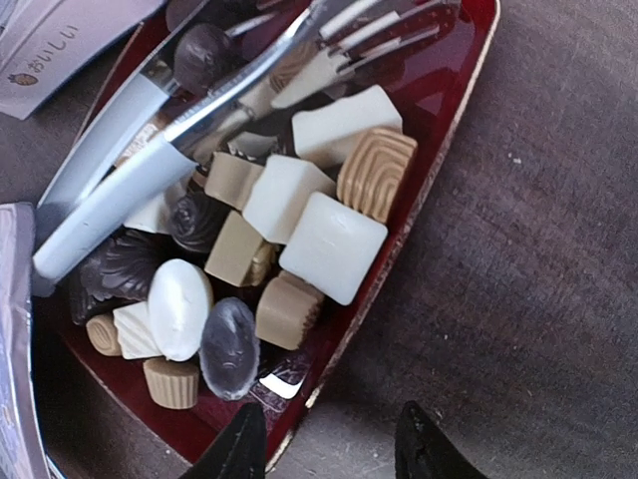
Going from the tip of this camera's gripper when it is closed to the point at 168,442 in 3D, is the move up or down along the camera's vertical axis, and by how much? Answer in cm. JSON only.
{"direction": "down", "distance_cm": 3.1}

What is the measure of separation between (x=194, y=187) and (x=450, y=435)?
0.464ft

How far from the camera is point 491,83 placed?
117 millimetres

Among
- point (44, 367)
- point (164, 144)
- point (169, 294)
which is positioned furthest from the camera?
point (44, 367)

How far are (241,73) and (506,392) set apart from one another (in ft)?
0.466

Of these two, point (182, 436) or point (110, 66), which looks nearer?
point (182, 436)

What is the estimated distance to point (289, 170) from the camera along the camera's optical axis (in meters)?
0.103

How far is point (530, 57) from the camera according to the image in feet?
0.371

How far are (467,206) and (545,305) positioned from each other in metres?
0.048

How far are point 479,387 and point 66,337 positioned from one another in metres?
0.191

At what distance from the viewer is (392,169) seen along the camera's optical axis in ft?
0.310

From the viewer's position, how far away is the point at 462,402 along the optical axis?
0.108m

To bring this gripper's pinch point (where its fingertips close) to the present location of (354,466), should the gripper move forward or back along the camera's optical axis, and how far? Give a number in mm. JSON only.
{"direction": "forward", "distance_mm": 22}

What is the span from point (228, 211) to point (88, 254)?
0.230ft

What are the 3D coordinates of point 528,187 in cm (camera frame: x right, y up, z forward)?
(7.7, 1.9, 11.0)

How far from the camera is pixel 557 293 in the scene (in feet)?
0.340

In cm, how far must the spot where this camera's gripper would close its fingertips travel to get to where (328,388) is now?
2.9

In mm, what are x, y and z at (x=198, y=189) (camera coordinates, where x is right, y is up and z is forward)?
(-51, 20, 131)

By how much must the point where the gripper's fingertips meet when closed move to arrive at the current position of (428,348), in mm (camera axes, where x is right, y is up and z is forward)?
(36, 14, 22)

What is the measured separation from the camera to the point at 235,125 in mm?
105

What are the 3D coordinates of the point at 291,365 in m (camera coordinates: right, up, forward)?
(-0.012, -0.049, 0.122)

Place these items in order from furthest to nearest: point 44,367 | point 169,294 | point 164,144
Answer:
point 44,367 > point 169,294 > point 164,144

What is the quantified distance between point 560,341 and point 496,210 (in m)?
0.057

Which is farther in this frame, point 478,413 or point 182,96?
point 182,96

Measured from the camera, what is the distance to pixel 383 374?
0.116 meters

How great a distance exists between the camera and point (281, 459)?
122 mm

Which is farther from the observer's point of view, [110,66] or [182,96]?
[110,66]
